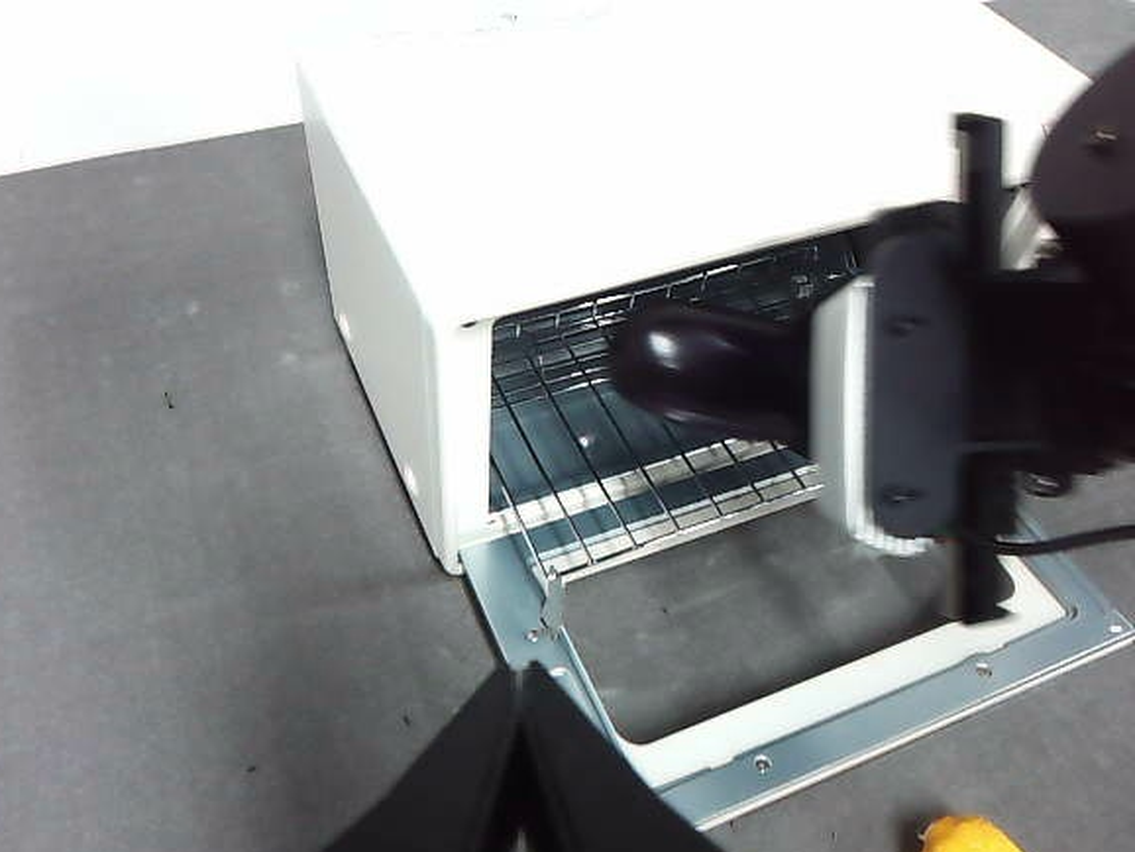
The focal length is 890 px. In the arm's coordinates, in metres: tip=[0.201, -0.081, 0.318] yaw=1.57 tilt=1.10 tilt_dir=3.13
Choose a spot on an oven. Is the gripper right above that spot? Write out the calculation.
Oven: at (664, 138)
Going straight down, the gripper lands: below the picture
Error right in the picture ≈ 0.062 m
Error up in the picture ≈ 0.302 m
Picture right, in the arm's axes = (cos(yaw), sin(yaw)) = (cos(1.57), sin(1.57)) = (0.001, 1.000)
Picture up, in the arm's axes = (-sin(yaw), cos(yaw)) = (-1.000, 0.001)
Move = error right * picture right + error up * picture up = 0.062 * (0.001, 1.000) + 0.302 * (-1.000, 0.001) = (-0.302, 0.062) m
Goal = tip + move = (0.201, -0.081) + (-0.302, 0.062) = (-0.101, -0.019) m
Distance to move = sqrt((-0.302)^2 + 0.062^2) = 0.308 m
Lined up (within 0.02 m)? 0.308 >= 0.02, so no
